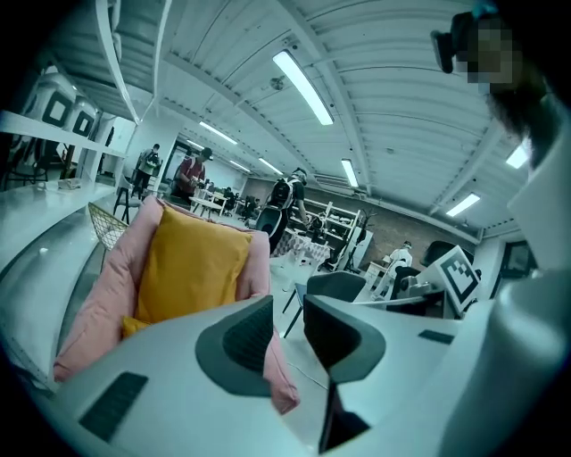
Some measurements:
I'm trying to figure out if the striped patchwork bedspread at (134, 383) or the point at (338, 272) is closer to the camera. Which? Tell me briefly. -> There isn't a striped patchwork bedspread in this view.
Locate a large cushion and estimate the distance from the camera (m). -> (193, 267), 0.39 meters
